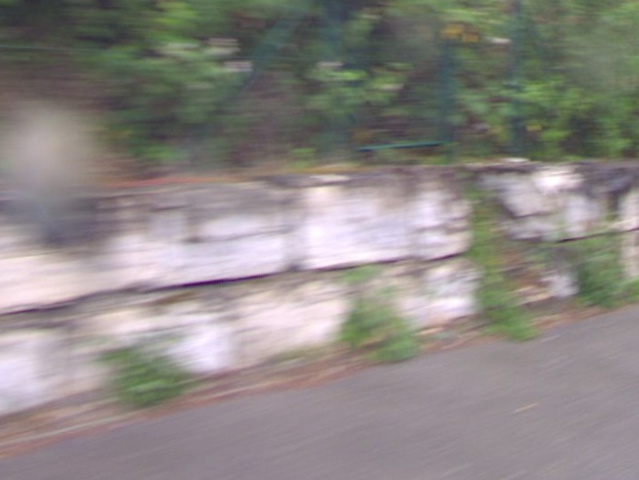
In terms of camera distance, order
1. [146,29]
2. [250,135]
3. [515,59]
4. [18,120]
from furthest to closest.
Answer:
1. [515,59]
2. [250,135]
3. [146,29]
4. [18,120]

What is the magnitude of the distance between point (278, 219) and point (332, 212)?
38 centimetres

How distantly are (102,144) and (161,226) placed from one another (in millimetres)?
1201

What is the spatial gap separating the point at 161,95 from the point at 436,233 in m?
1.83

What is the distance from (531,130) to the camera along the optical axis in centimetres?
768

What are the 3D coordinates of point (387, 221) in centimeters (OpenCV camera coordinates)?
(39, -11, 562)

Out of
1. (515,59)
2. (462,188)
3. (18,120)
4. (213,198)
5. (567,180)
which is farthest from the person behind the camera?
(515,59)

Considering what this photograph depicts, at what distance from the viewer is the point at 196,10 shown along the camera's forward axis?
5.93 metres

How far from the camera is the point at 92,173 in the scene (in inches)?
208

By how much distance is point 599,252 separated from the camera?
6.81 m

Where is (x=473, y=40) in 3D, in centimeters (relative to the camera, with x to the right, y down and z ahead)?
(121, -150, 746)

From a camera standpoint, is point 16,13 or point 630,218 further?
point 630,218

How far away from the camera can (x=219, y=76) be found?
18.4 feet

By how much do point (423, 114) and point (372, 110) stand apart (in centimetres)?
44

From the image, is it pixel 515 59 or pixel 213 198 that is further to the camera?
pixel 515 59

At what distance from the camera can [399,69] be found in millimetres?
6775

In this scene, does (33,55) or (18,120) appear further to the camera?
(33,55)

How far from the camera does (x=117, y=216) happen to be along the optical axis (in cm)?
449

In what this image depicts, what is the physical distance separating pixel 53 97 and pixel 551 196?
3.38 m

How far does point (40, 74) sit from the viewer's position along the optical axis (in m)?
5.75

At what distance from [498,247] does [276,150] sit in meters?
1.67

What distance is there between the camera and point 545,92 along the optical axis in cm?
705

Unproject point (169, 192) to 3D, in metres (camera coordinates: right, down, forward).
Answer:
(-0.73, -0.22, 4.69)
